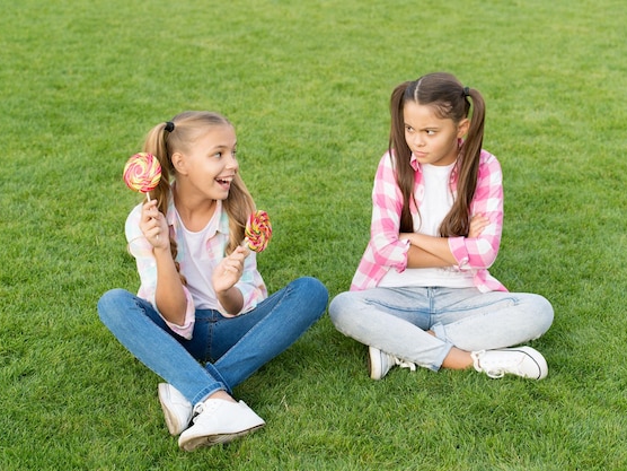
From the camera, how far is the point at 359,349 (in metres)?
3.74

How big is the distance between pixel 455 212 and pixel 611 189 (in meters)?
2.22

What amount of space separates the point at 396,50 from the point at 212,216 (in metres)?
5.91

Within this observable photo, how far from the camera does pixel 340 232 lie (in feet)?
16.2

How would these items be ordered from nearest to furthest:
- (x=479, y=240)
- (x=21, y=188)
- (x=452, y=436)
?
(x=452, y=436) → (x=479, y=240) → (x=21, y=188)

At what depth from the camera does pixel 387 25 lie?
397 inches

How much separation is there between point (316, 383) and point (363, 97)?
4.37 meters

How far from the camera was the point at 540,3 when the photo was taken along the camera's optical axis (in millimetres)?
11156

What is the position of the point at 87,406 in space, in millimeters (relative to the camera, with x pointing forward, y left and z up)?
(3304, 858, -646)

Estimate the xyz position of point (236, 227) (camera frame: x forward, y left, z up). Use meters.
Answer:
(3.52, 0.31, 0.03)

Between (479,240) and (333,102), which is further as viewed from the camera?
(333,102)

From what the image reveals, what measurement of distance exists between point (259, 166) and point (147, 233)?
278cm

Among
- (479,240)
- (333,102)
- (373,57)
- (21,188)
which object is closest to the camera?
(479,240)

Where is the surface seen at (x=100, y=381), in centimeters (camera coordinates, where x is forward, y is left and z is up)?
(348, 85, -58)

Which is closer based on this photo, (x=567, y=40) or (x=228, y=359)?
(x=228, y=359)

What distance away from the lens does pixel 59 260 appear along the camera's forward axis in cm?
449

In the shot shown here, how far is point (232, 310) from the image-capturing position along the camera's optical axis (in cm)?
350

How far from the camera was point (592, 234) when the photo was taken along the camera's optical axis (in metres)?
4.89

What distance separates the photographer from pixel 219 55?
340 inches

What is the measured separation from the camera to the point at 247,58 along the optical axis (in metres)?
8.59

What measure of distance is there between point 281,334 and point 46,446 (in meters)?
0.94

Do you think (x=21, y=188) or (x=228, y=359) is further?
(x=21, y=188)

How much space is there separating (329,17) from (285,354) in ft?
24.2
